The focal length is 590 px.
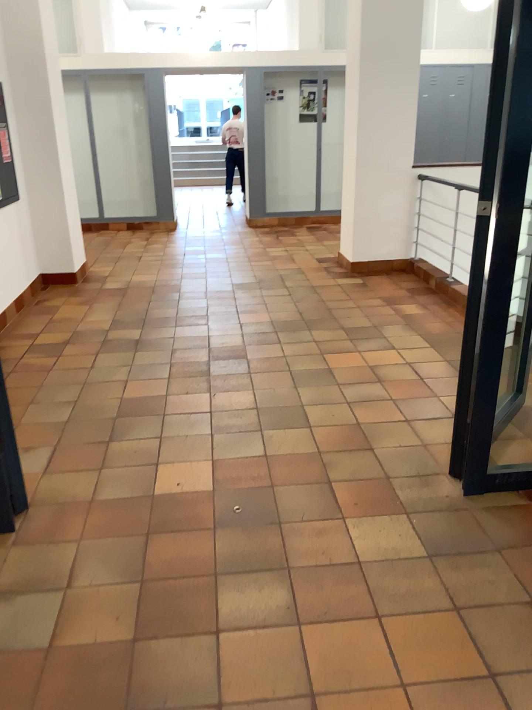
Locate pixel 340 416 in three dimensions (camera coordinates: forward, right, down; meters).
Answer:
(3.12, 0.40, 0.36)

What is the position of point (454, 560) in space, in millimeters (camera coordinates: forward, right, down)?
(2074, 667, 749)

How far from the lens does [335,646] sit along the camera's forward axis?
1750mm

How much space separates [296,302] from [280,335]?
78 centimetres

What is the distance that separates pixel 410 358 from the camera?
3838 millimetres

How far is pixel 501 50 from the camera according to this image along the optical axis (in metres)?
1.97

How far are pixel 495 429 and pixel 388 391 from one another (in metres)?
1.05

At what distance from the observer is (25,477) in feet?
8.22

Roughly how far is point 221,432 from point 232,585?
105 cm

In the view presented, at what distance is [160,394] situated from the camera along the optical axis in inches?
134

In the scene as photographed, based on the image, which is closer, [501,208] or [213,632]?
[213,632]

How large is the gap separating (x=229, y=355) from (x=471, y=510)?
6.62 ft

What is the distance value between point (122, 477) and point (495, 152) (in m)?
1.98

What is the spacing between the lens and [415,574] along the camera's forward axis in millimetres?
2016

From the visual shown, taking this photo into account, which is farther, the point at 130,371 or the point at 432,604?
the point at 130,371

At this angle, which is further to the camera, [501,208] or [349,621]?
[501,208]

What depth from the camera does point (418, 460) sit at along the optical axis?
269 cm

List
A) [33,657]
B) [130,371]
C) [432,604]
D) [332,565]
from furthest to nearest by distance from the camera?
1. [130,371]
2. [332,565]
3. [432,604]
4. [33,657]

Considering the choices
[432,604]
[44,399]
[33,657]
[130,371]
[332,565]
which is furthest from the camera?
[130,371]

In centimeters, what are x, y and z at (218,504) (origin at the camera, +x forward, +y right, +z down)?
(241, -19, 64)

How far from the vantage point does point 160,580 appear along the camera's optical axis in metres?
2.01

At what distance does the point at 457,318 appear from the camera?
181 inches

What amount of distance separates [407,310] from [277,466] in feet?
8.12
